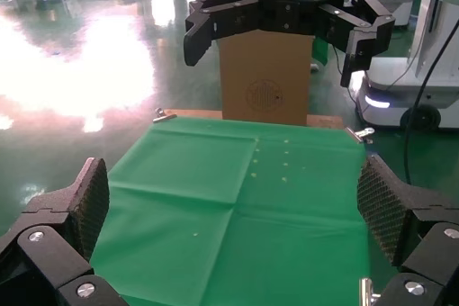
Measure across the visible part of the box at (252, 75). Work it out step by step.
Real size ≈ 35.5 cm
Edge pixels: (221, 73), (309, 80)
Size in pixels = √((309 - 221)² + (80 - 73)²) = 88 px
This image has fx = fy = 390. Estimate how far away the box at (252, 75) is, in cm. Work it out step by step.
Distance from the camera = focal length · real size / size in pixels = 390 · 35.5 / 88 = 157.3 cm
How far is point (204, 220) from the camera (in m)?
0.777
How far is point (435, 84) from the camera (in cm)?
180.0
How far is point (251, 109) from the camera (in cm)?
167.3
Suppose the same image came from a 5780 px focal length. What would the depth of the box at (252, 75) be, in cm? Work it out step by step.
Distance from the camera = focal length · real size / size in pixels = 5780 · 35.5 / 88 = 2331.7 cm
